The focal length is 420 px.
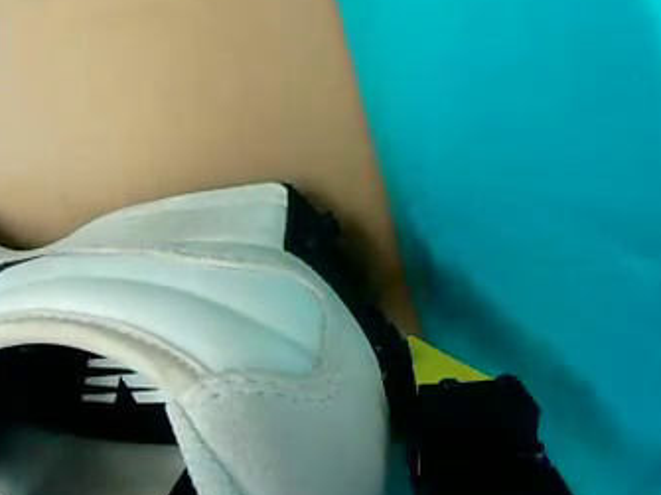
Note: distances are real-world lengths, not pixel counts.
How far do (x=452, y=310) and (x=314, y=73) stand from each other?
104mm

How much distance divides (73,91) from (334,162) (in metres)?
0.116

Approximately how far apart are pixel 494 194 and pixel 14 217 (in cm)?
18.7

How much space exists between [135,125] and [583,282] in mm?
159

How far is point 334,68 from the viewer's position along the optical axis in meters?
0.156

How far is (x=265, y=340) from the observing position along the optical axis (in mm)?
68

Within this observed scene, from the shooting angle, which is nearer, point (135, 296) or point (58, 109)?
point (135, 296)

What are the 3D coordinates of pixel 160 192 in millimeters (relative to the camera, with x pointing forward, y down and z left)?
(154, -20, 67)

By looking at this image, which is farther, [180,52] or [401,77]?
[180,52]

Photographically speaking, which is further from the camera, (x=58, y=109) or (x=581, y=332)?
(x=58, y=109)

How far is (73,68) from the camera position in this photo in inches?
5.50

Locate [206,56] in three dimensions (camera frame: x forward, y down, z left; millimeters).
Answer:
(148, -74, 51)

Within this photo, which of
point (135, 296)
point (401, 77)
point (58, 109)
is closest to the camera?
point (135, 296)

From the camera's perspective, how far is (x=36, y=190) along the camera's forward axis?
0.146 m

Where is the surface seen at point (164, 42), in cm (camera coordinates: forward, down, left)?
(14.4, -8.0, 7.0)

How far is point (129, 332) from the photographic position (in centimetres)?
6.4

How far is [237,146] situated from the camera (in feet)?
0.512

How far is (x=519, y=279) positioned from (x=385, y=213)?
0.283ft

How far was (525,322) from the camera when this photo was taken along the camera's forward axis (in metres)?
0.090

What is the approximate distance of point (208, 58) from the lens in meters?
0.148

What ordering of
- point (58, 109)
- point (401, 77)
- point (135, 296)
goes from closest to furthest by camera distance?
point (135, 296)
point (401, 77)
point (58, 109)

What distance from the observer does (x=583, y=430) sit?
0.246 feet
